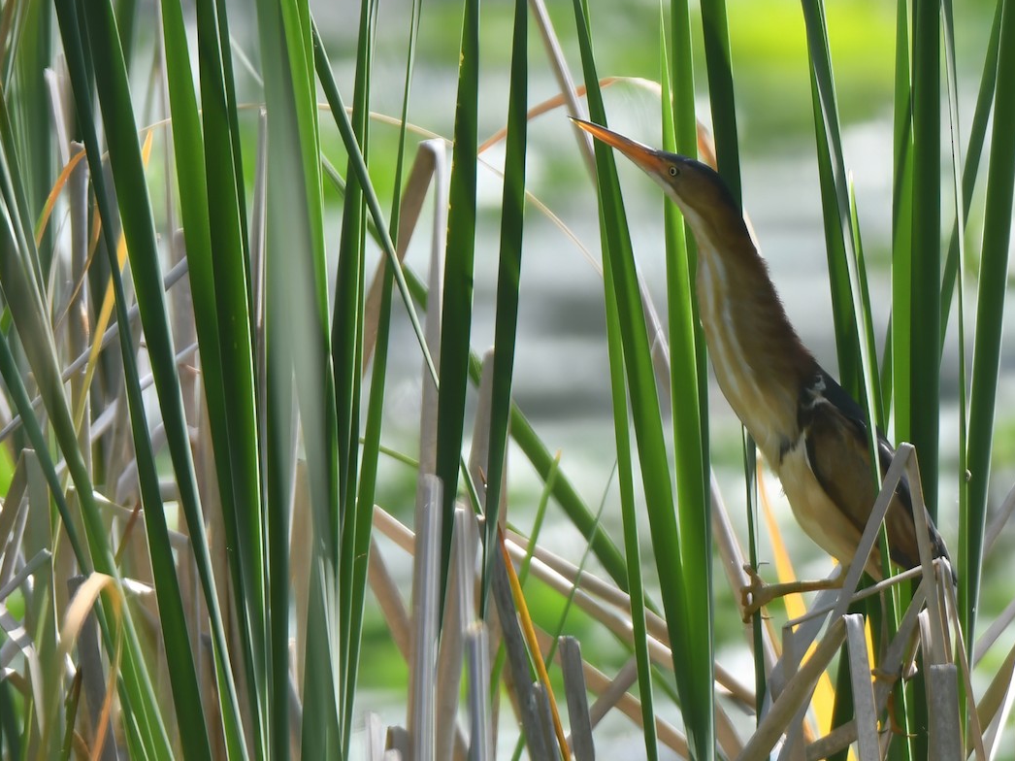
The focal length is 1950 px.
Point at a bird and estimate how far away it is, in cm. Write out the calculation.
Position in the image: (778, 383)
Opposite edges: (589, 122), (879, 576)
Size in pixels = sqrt((879 - 589)**2 + (576 - 122)**2) = 539 px
True size ~ 26.0 cm
Distance from the camera = focal length * true size / size in pixels = 1950 * 26.0 / 539 = 94.1 cm
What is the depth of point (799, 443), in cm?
94.0
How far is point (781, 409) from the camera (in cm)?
94.7
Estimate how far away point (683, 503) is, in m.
0.775
